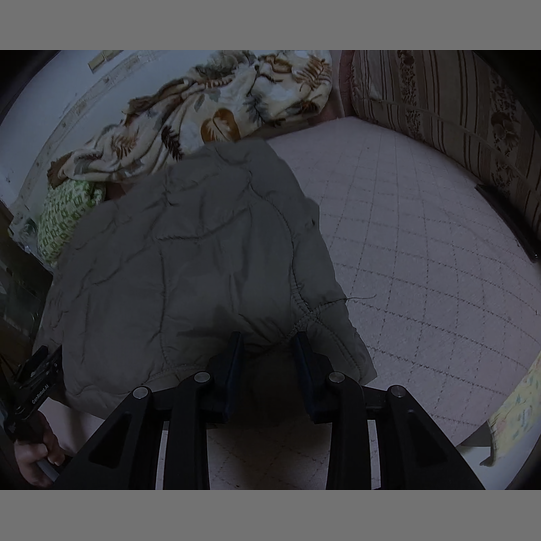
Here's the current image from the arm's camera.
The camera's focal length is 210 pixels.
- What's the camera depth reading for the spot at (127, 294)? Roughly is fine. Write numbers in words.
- fourteen centimetres
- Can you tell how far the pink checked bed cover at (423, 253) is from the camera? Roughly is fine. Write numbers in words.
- sixteen centimetres
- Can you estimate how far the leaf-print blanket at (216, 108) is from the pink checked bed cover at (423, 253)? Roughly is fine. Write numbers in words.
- fifty-eight centimetres
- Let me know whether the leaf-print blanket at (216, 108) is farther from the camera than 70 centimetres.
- no
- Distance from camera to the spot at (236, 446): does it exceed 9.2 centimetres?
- yes
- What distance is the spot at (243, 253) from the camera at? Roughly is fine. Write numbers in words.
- thirteen centimetres
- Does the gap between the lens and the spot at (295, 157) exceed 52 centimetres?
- no
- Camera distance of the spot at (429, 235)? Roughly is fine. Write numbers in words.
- seventeen centimetres
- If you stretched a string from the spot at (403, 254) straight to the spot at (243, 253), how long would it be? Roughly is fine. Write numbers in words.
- fifteen centimetres
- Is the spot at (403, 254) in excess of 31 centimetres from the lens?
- no
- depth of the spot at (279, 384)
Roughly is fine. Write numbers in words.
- eleven centimetres
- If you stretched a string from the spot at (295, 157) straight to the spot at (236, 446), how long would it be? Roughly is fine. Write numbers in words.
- forty-four centimetres
